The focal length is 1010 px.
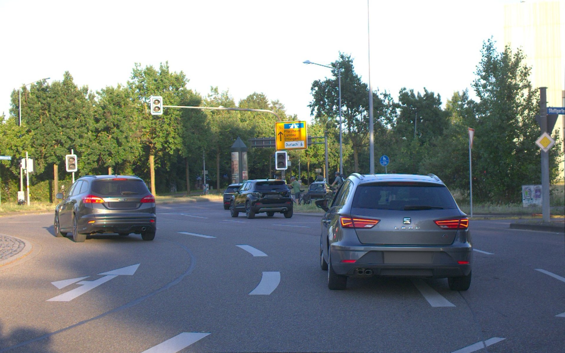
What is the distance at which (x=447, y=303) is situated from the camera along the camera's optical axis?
36.7 ft

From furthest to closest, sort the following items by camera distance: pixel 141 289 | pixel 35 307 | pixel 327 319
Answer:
pixel 141 289 → pixel 35 307 → pixel 327 319

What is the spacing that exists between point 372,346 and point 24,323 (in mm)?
3481

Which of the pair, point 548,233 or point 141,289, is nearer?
point 141,289

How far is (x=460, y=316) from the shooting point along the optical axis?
10320mm

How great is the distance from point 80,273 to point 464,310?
20.3 ft

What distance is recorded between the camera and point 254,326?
31.1 feet

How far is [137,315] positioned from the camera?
10.2 metres

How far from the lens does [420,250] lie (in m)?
11.0

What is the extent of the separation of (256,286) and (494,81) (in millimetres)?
37197

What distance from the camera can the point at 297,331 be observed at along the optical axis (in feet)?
30.2

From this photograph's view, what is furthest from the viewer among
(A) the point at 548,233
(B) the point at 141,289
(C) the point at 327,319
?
(A) the point at 548,233

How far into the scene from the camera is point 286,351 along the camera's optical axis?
8220mm

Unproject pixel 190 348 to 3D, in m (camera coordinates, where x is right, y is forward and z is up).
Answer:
(-0.74, 8.28, -1.43)

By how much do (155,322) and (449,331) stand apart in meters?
2.80

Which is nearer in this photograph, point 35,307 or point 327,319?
point 327,319

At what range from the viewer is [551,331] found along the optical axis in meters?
9.22

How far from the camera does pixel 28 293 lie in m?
12.1

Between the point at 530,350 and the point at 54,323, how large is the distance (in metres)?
4.49

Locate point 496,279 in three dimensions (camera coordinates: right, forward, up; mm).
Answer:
(2948, 13763, -1451)

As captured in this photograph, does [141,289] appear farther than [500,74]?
No

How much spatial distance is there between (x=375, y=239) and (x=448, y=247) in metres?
0.80

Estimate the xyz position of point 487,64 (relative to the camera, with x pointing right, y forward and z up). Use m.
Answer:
(9.72, 47.40, 5.05)
